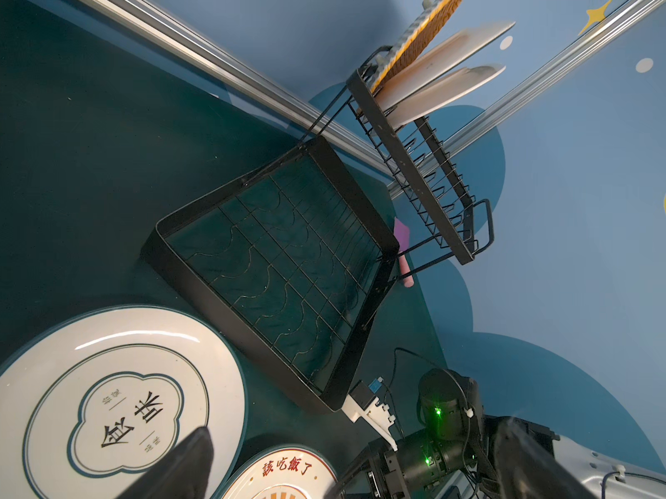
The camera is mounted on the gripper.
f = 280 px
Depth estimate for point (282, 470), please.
31.4 cm
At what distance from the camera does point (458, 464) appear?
28.3 cm
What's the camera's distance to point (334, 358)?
44.8 cm
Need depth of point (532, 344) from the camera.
62.7 cm
